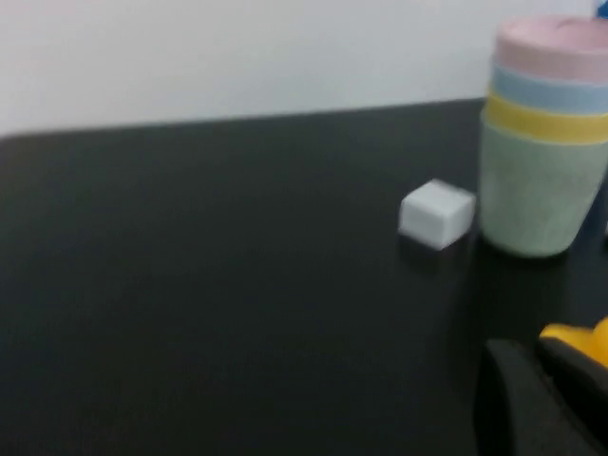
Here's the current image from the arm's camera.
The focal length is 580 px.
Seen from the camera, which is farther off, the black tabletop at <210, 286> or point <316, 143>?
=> point <316, 143>
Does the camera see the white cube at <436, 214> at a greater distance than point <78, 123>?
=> no
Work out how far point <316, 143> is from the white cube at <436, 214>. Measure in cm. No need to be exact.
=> 20cm
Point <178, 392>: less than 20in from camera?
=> yes
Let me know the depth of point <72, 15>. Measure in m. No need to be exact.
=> 0.52m
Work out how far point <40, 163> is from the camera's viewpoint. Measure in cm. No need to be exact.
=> 50cm
